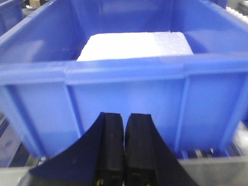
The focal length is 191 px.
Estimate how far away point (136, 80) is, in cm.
21.3
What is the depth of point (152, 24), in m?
0.638
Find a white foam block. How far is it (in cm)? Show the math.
Pixel: (133, 46)
Opposite edges: (83, 48), (187, 41)
Apparent span = sqrt((187 - 83)^2 + (48 - 41)^2) = 104 px
Actual span: about 25.7 cm
Depth = focal length * actual span / apparent span = 191 * 25.7 / 104 = 47.2 cm
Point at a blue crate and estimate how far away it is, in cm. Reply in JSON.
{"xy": [124, 89], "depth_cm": 23.0}
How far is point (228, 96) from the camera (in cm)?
24.1
